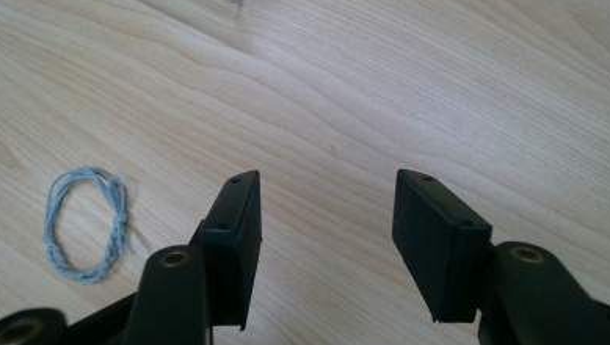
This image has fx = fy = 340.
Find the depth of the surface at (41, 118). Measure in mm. 200 mm
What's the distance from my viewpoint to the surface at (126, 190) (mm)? 190 mm
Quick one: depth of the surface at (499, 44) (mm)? 190 mm
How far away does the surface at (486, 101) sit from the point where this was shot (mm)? 185 mm
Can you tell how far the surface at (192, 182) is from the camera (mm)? 188 mm
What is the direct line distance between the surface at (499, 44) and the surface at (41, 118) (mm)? 269 mm
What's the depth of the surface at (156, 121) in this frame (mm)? 195 mm
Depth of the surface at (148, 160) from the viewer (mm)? 192 mm
